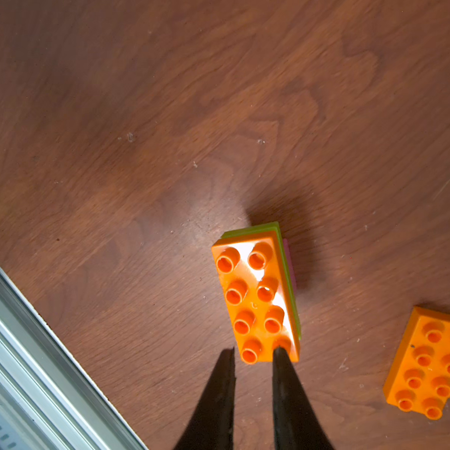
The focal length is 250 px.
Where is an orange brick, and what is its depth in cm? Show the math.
Location: (436, 347)
Edge pixels: (412, 410), (449, 314)
Span in the image = sqrt((449 - 412)^2 + (410 - 314)^2) = 103 px
Actual span ≈ 6.3 cm
Depth = focal length * actual span / span in the image = 250 * 6.3 / 103 = 15.3 cm
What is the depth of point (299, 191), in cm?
14.8
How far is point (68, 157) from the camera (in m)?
0.168
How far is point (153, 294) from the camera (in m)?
0.187
